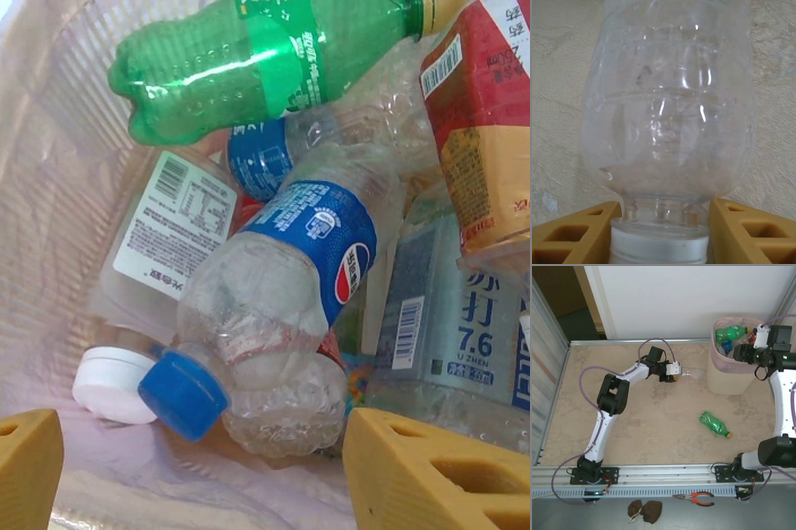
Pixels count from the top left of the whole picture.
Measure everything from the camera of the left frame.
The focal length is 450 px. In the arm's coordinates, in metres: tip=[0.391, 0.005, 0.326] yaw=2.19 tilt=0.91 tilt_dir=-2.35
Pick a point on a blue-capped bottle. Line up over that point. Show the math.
Blue-capped bottle: pixel (282, 273)
Going straight down, the gripper lands at: (257, 448)
Gap right in the picture ≈ 0.017 m
Gap up in the picture ≈ 0.059 m
Picture right, in the arm's axes = (cos(yaw), sin(yaw)) = (cos(2.19), sin(2.19)) = (-0.580, 0.814)
Picture up, in the arm's axes = (-sin(yaw), cos(yaw)) = (-0.814, -0.580)
Move = gap right · picture right + gap up · picture up = 0.017 · (-0.580, 0.814) + 0.059 · (-0.814, -0.580) = (-0.058, -0.020) m
Goal = tip + move = (0.391, 0.005) + (-0.058, -0.020) = (0.333, -0.015) m
Length of the move = √((-0.058)² + (-0.020)²) = 0.061 m
Lined up before moving (within 0.02 m)? 0.061 ≥ 0.02, so no
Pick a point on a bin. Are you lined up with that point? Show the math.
Bin: pixel (11, 249)
Going straight down, the gripper lands at: (257, 448)
Gap right in the picture ≈ -0.093 m
Gap up in the picture ≈ 0.075 m
Picture right, in the arm's axes = (cos(yaw), sin(yaw)) = (cos(2.19), sin(2.19)) = (-0.580, 0.814)
Picture up, in the arm's axes = (-sin(yaw), cos(yaw)) = (-0.814, -0.580)
Move = gap right · picture right + gap up · picture up = -0.093 · (-0.580, 0.814) + 0.075 · (-0.814, -0.580) = (-0.007, -0.119) m
Goal = tip + move = (0.391, 0.005) + (-0.007, -0.119) = (0.384, -0.114) m
Length of the move = √((-0.007)² + (-0.119)²) = 0.119 m
Lined up (within 0.02 m)? 0.119 ≥ 0.02, so no
